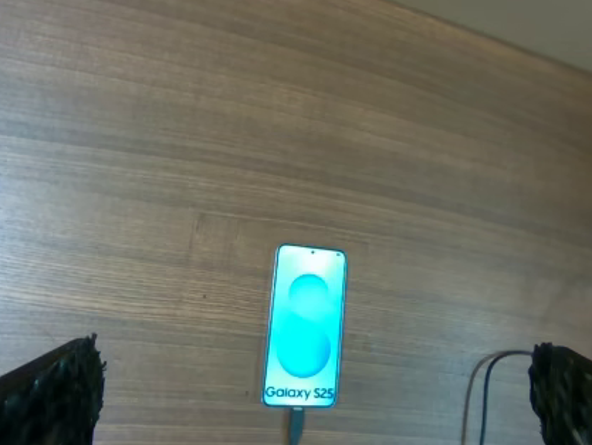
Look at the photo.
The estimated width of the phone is 70 millimeters.
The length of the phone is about 144 millimeters.
